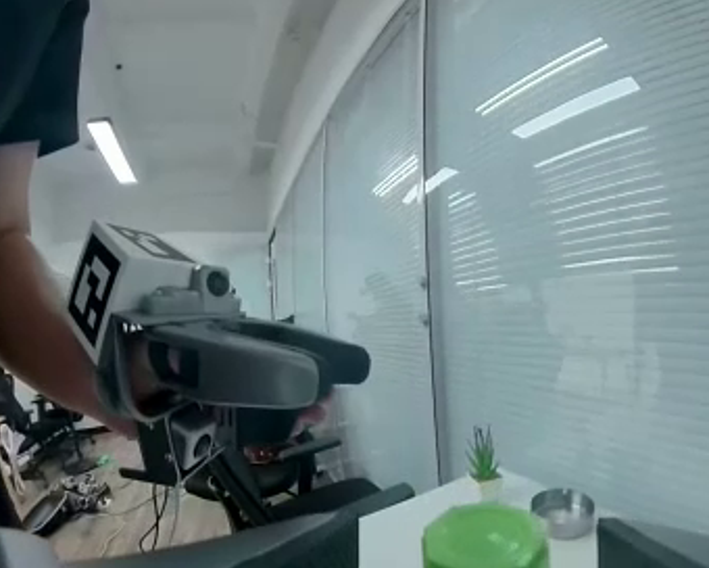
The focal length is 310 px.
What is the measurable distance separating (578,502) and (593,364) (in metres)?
0.230

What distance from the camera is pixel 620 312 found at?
1.200ft

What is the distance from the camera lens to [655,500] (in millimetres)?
250

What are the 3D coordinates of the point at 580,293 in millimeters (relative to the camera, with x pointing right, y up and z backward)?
(366, 2, -436)

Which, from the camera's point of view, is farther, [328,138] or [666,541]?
[328,138]

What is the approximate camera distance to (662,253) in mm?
312

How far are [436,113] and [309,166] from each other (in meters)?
1.606

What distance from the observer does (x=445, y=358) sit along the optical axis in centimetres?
79.2

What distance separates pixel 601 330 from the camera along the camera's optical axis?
1.290ft

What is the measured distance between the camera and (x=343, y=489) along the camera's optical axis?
3.442ft

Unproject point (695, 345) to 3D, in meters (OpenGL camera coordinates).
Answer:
(0.439, -0.054, -0.251)

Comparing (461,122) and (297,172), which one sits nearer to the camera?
(461,122)

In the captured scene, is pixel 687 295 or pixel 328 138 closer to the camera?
pixel 687 295

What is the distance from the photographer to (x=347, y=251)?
1.516 meters

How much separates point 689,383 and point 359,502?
0.720m

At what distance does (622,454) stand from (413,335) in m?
0.656

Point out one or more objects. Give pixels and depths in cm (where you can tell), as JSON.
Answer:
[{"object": "round metal dish", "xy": [564, 512]}, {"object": "small potted plant", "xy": [482, 456], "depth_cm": 41.9}]

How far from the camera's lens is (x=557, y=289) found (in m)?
0.480
